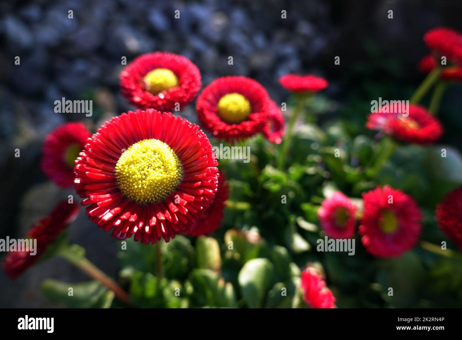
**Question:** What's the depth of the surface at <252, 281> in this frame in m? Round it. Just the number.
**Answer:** 0.18

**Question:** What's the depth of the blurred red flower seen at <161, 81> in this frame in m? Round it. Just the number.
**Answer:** 0.16

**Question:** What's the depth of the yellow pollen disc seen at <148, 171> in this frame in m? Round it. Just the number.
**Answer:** 0.13

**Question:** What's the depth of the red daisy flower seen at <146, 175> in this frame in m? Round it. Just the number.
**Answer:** 0.13

